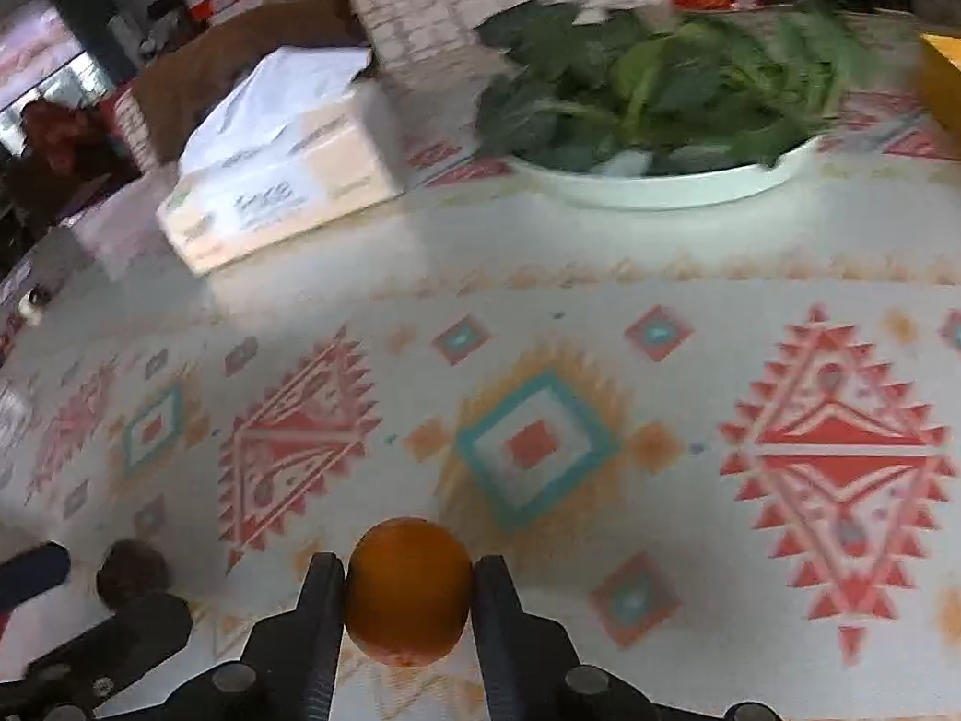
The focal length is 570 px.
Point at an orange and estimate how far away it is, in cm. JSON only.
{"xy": [407, 605], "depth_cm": 10.4}
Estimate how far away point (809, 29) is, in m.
0.14
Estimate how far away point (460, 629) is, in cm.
10.8
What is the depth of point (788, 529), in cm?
11.4
